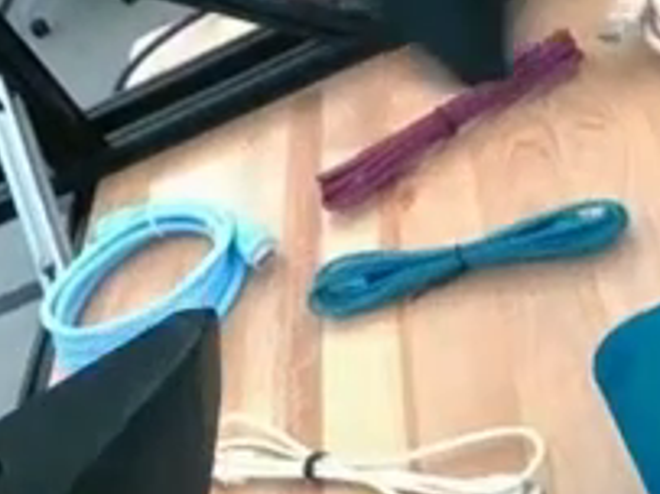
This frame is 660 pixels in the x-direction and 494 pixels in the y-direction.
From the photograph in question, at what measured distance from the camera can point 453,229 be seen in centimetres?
54.6

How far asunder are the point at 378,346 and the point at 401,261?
0.147 ft

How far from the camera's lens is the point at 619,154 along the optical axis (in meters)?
0.521

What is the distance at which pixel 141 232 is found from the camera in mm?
666

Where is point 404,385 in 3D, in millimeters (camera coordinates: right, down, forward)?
(35, 63, 492)

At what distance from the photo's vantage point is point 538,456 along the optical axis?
42.3 cm

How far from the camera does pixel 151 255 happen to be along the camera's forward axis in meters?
0.663

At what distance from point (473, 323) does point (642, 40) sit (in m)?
0.201

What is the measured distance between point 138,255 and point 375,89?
0.184 metres

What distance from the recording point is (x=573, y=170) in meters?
0.530

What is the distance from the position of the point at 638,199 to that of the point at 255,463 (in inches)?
8.58

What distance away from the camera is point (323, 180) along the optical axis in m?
0.601

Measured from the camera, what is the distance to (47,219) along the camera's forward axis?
2.300 feet

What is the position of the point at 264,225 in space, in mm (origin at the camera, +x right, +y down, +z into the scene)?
(-38, -13, 627)

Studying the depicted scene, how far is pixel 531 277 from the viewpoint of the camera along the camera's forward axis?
496 millimetres

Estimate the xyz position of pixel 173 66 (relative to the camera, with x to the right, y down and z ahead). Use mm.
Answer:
(-120, -141, 812)
